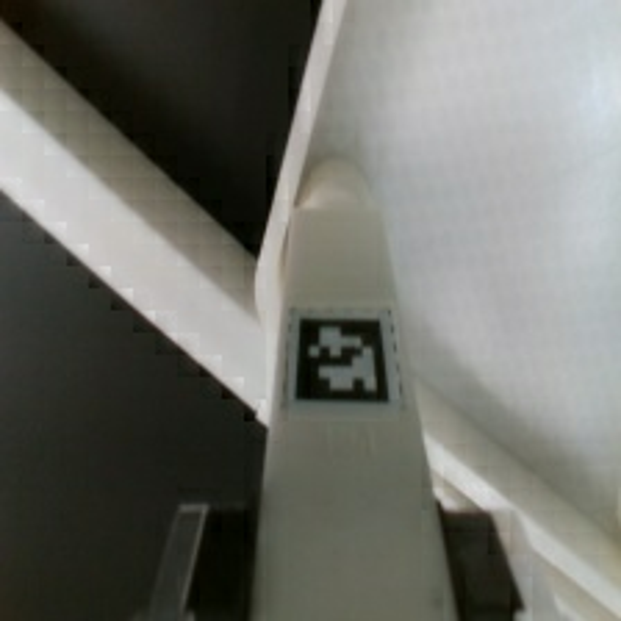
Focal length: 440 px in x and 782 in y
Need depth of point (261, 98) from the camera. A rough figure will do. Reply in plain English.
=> Roughly 17 cm.
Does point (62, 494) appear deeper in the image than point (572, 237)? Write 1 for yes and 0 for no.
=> 1
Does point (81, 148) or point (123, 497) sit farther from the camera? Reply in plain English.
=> Point (123, 497) sits farther back.
